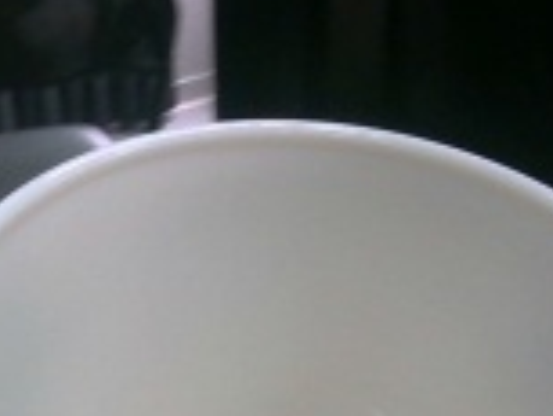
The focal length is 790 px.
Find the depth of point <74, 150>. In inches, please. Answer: Maybe 47.0 inches.
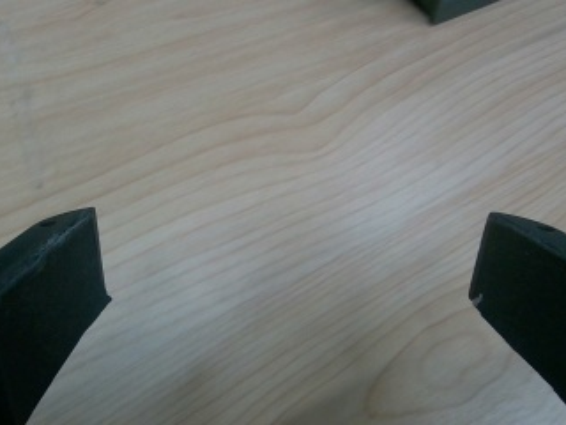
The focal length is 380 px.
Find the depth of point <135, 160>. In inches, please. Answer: Maybe 6.6 inches.
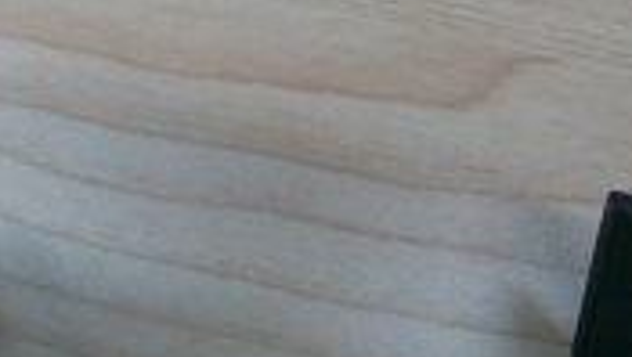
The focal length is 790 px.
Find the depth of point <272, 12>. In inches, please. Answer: Maybe 5.0 inches.
